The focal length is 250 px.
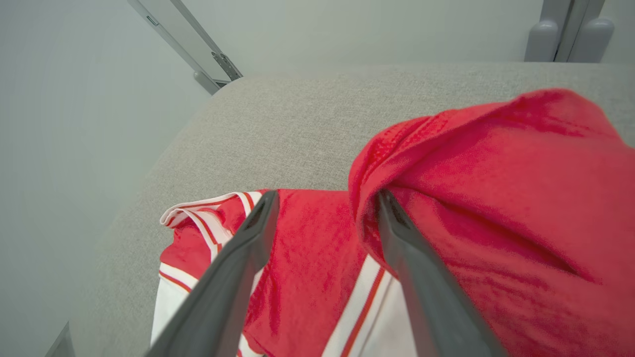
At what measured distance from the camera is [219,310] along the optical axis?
6.2 cm

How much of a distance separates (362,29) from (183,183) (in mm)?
498

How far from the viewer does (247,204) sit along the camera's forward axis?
230mm

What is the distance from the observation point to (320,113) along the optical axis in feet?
0.982

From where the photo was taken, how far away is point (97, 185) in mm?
746

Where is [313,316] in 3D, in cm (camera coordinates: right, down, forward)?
(-0.2, 8.6, 15.0)

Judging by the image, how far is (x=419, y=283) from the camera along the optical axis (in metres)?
0.068

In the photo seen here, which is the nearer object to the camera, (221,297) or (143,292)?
(221,297)

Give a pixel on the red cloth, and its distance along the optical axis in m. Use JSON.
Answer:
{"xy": [307, 238], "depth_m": 0.181}

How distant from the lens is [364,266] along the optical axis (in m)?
0.152

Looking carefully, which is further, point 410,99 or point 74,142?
point 74,142

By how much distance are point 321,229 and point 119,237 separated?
332 mm

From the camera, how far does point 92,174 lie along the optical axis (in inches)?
29.23

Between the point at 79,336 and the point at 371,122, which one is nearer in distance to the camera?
the point at 371,122

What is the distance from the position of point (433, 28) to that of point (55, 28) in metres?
0.953

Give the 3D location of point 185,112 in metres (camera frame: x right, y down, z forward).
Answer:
(-0.505, -0.249, 0.935)

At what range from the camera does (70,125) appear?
0.680 meters

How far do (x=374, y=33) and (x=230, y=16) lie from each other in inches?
18.51
